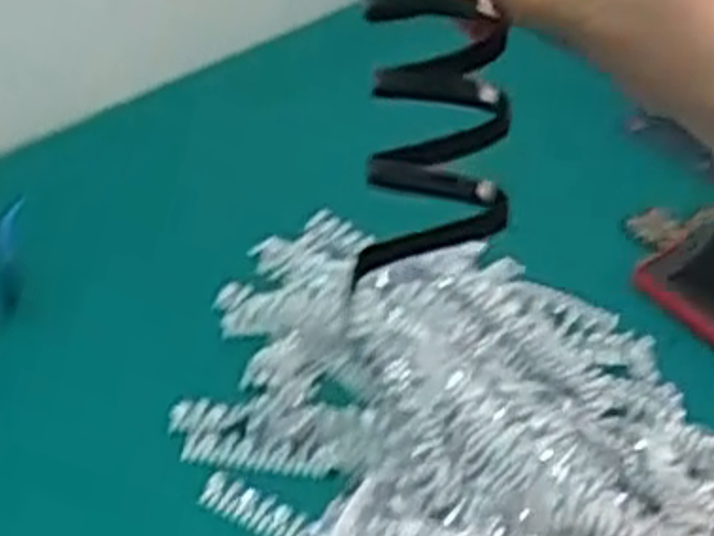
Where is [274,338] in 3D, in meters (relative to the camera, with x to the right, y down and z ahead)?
(-0.053, 0.046, 0.813)

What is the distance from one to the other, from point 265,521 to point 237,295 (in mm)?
186

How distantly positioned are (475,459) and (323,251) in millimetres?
226

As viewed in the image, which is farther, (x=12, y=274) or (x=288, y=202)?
(x=288, y=202)

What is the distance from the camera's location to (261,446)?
754 mm

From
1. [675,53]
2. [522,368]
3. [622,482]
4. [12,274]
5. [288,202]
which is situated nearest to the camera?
[675,53]

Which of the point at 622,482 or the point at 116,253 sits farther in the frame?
the point at 116,253

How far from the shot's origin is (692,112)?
0.487 metres

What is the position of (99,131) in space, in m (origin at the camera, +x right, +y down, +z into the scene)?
(-0.188, -0.100, 0.915)

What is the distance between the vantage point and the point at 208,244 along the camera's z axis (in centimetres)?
96.2

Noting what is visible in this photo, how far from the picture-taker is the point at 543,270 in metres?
0.878

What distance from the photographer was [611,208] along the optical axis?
832 millimetres

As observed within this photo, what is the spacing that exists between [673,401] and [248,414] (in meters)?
0.257

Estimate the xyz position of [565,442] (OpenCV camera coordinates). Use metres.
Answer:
(0.118, 0.099, 0.702)

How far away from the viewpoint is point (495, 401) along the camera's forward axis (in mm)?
720

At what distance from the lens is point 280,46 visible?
79.7 centimetres

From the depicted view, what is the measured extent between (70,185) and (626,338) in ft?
1.363

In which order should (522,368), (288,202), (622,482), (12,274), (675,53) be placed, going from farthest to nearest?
(288,202), (12,274), (522,368), (622,482), (675,53)

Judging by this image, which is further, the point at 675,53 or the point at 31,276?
the point at 31,276

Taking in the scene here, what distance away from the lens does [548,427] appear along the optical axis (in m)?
0.712

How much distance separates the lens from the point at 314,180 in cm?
91.6

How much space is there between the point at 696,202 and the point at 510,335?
186 millimetres

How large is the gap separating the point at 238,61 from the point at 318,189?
0.430 ft
